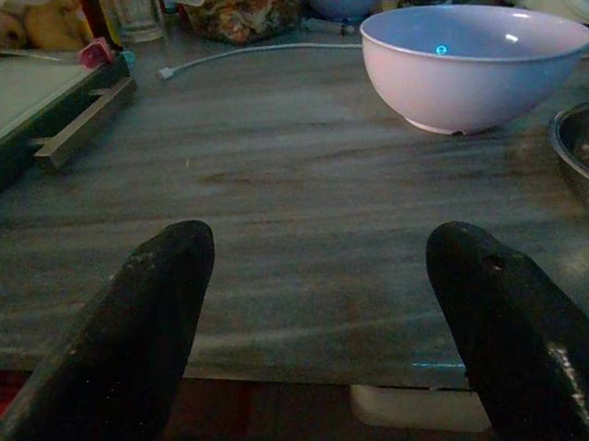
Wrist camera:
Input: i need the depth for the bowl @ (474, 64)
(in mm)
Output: I'd estimate 198 mm.
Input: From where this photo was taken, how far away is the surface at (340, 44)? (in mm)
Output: The camera is 425 mm from the surface at (340, 44).
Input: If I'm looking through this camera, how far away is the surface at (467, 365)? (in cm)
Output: The depth is 8.1 cm.
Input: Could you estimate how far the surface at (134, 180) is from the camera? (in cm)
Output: The surface at (134, 180) sits about 22.9 cm away.
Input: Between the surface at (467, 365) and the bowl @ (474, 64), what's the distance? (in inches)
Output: ~6.8 in
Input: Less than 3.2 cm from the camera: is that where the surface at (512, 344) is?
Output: no
